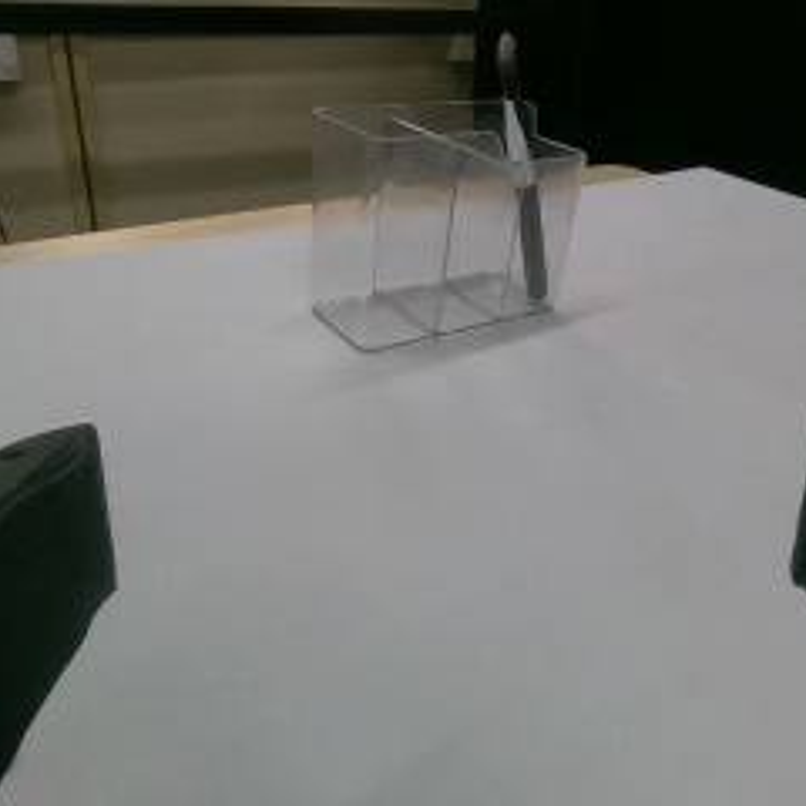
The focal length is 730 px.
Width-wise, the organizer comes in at 0.131 m.
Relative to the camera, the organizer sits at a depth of 0.331 m.
